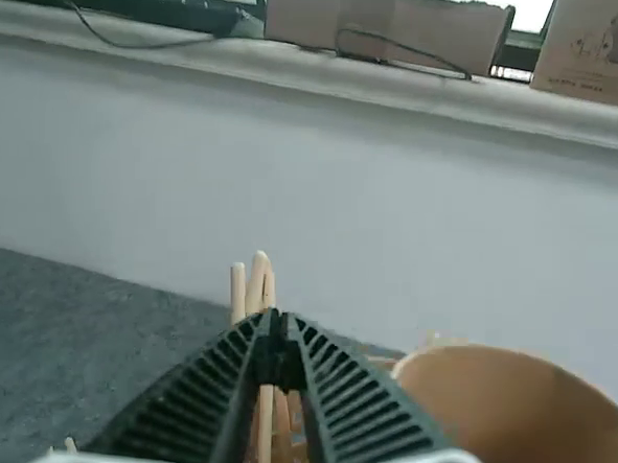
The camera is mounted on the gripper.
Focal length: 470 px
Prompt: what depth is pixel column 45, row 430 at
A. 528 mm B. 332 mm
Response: B.

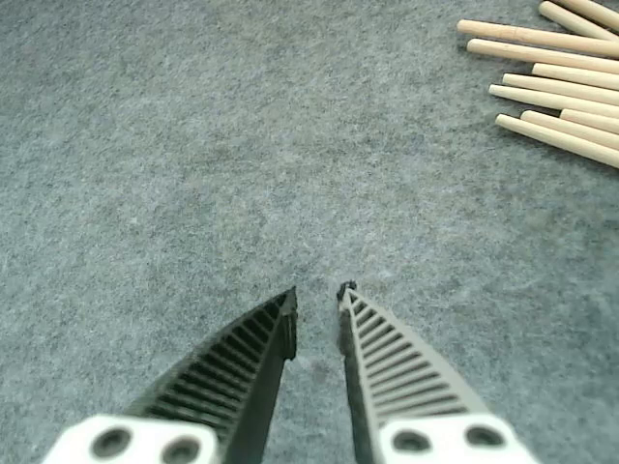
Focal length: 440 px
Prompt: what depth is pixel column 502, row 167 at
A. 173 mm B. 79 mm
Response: A.

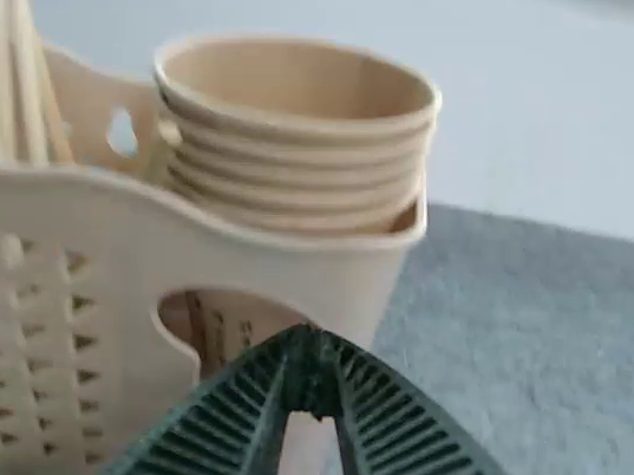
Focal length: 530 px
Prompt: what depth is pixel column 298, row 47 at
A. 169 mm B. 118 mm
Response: A.

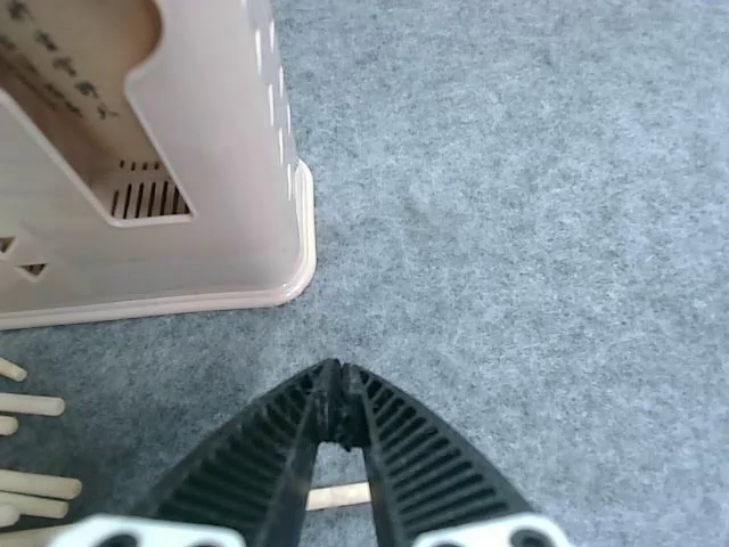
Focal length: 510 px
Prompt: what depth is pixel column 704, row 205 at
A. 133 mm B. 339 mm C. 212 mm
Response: C.

